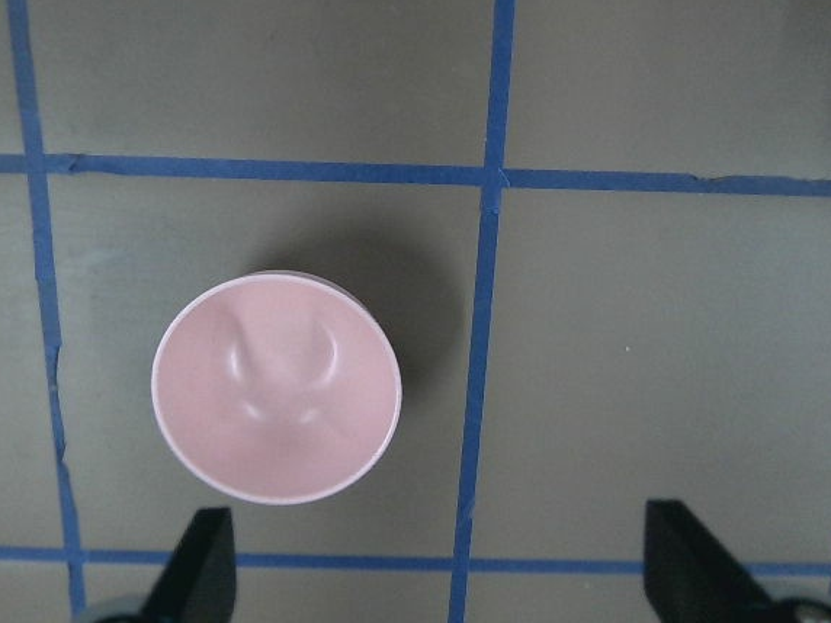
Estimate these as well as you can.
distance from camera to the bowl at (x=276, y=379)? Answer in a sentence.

In this image, the depth of the bowl at (x=276, y=379) is roughly 37.5 cm.

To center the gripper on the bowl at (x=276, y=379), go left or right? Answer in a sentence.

In this image, the bowl at (x=276, y=379) sits on the gripper's left.

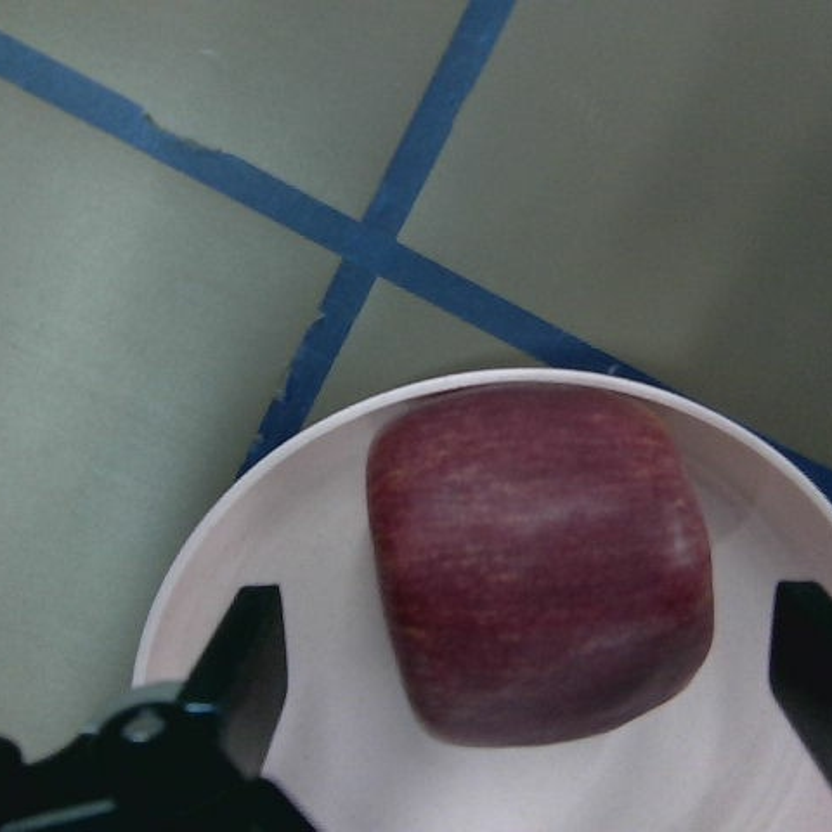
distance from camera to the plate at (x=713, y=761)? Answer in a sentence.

In this image, the depth of the plate at (x=713, y=761) is roughly 23.3 cm.

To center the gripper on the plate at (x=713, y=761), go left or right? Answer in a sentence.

In this image, the plate at (x=713, y=761) sits on the gripper's right.

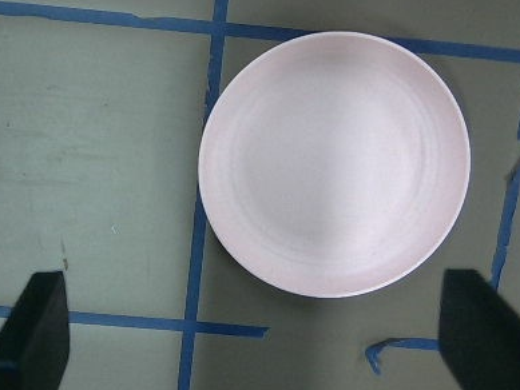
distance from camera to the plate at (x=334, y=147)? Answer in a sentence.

In this image, the depth of the plate at (x=334, y=147) is roughly 47.2 cm.

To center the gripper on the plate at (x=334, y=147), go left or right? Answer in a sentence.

In this image, the plate at (x=334, y=147) sits on the gripper's right.

